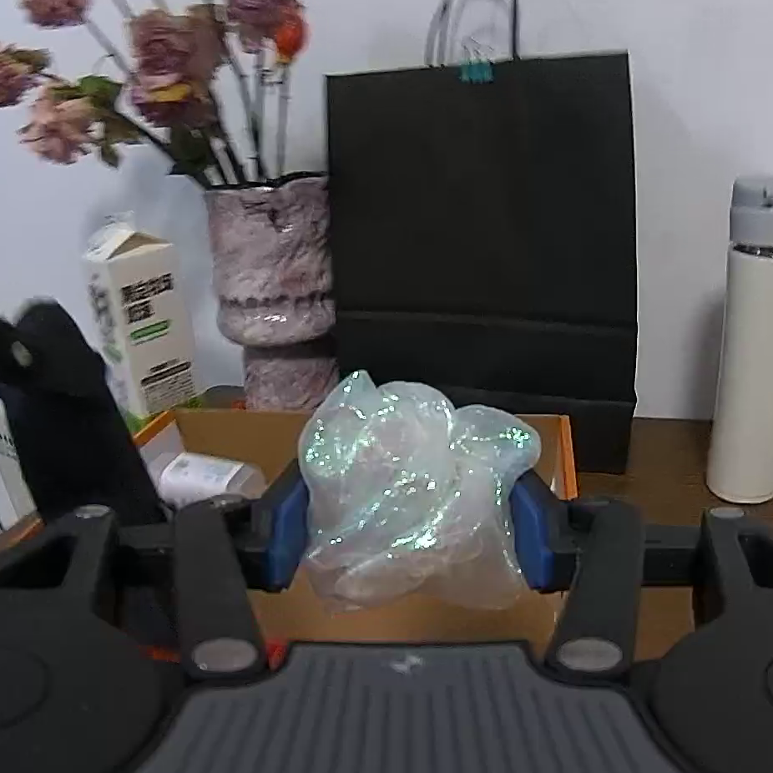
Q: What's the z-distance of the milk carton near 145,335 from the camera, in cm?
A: Along the camera's viewing axis, the milk carton near 145,335 is 52.9cm out.
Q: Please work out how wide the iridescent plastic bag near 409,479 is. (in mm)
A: The estimated width of the iridescent plastic bag near 409,479 is 42mm.
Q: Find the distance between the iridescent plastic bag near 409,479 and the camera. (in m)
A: Looking through the camera, the iridescent plastic bag near 409,479 is about 0.125m away.
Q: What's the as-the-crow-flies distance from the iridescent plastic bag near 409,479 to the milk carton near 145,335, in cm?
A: distance from the iridescent plastic bag near 409,479 to the milk carton near 145,335 is roughly 47.0cm
